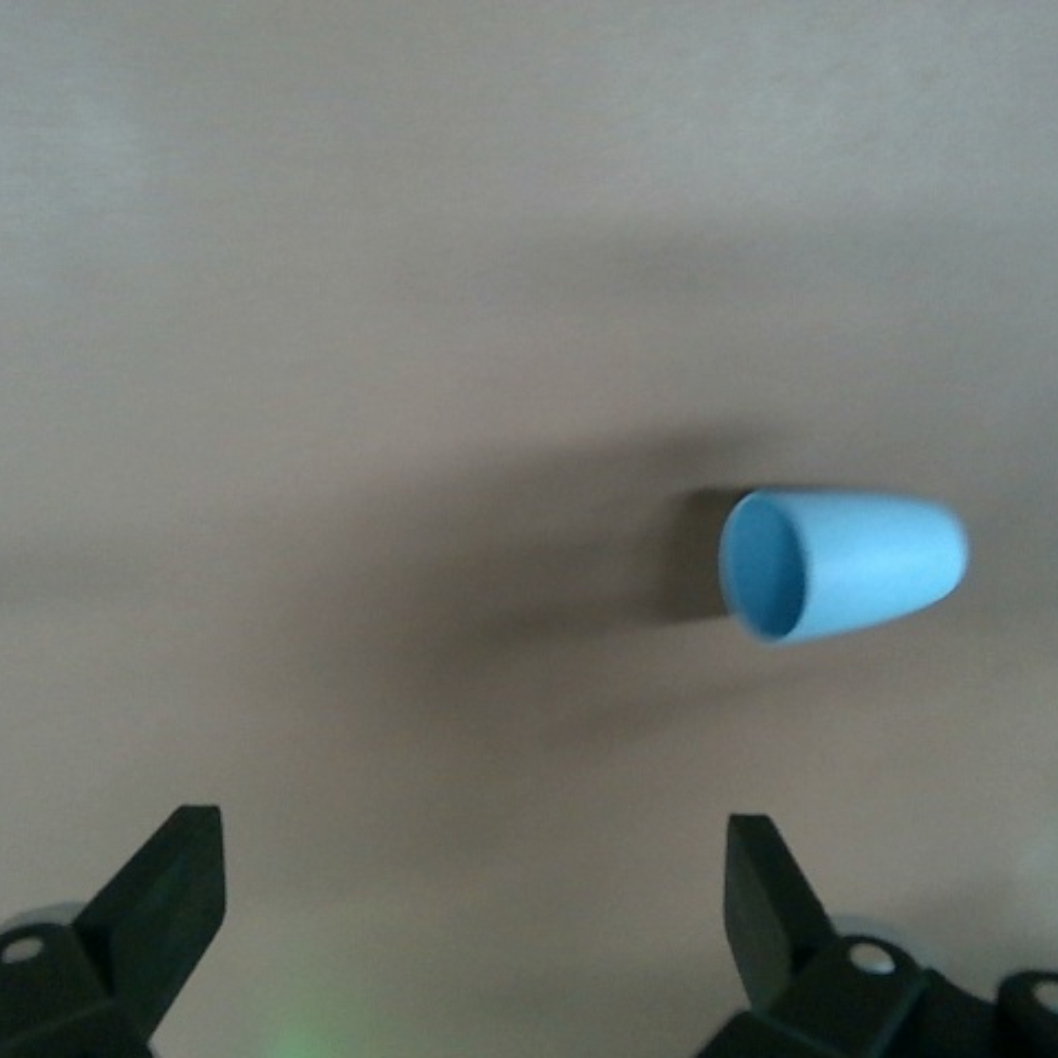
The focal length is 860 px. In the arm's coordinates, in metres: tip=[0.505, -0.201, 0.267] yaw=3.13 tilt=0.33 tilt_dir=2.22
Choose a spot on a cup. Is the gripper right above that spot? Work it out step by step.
Cup: pixel (814, 563)
Spot straight below the gripper: (390, 482)
Error right in the picture ≈ 0.190 m
Error up in the picture ≈ -0.035 m
Picture right, in the arm's axes = (cos(yaw), sin(yaw)) = (cos(3.13), sin(3.13)) = (-1.000, 0.012)
Picture up, in the arm's axes = (-sin(yaw), cos(yaw)) = (-0.012, -1.000)
Move = error right × picture right + error up × picture up = 0.190 × (-1.000, 0.012) + (-0.035) × (-0.012, -1.000) = (-0.190, 0.037) m
New position = tip + move = (0.505, -0.201) + (-0.190, 0.037) = (0.315, -0.164) m
Distance to move = √((-0.190)² + 0.037²) = 0.194 m
Lined up (within 0.02 m)? 0.194 ≥ 0.02, so no
